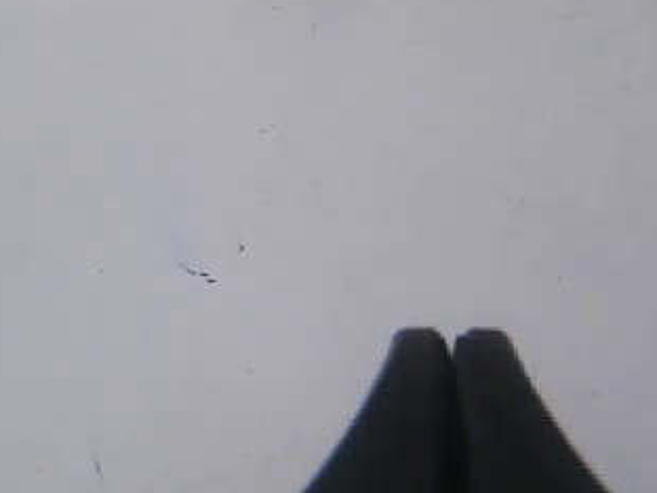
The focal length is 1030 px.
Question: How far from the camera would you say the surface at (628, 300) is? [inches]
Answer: 12.5 in

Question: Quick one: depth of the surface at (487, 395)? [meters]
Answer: 0.100 m

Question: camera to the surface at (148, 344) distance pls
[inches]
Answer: 12.5 in

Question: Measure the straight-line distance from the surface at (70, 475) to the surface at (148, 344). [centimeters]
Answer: 4.4 cm

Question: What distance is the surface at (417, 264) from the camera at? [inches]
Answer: 13.1 in

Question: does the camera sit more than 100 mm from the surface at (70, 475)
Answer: yep

